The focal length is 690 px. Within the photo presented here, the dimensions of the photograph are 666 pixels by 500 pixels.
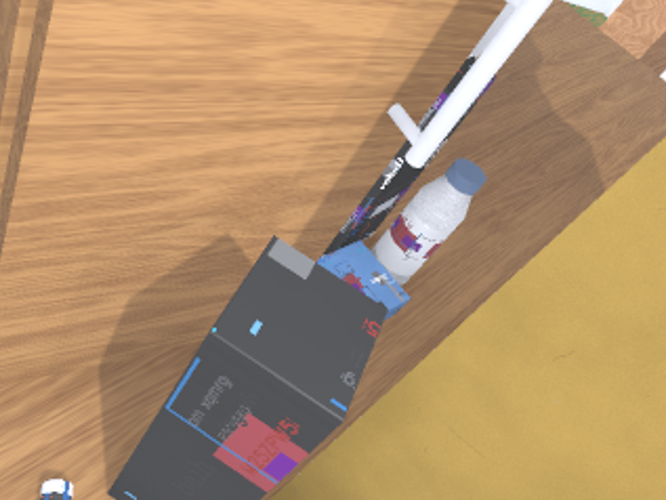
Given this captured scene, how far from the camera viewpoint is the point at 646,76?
135.4 cm

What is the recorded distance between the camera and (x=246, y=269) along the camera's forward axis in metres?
0.461

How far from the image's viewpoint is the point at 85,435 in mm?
434

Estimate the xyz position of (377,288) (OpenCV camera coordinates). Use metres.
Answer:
(0.035, 0.033, 0.613)

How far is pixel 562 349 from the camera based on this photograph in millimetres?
284

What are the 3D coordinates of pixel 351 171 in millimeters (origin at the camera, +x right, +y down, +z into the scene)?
(10, -48, 423)

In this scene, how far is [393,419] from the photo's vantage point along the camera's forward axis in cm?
35.0

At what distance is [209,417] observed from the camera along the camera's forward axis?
332mm

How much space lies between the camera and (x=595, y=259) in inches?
10.34

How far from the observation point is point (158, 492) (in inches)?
15.51

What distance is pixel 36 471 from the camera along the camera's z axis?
0.406 m

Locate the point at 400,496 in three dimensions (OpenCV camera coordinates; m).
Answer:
(0.032, 0.126, 0.368)
